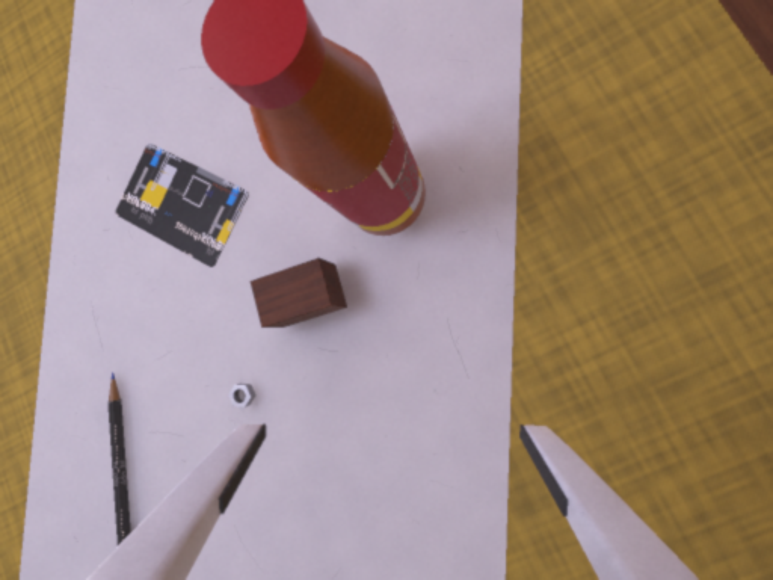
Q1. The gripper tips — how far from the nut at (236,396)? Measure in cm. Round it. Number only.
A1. 17

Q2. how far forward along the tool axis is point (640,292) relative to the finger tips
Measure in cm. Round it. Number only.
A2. 11

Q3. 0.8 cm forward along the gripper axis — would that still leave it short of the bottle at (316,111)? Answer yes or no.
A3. Yes

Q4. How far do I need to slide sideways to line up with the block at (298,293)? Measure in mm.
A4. left by 51

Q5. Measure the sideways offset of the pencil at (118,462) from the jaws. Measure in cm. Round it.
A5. left by 17

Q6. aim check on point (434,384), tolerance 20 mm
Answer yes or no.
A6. No

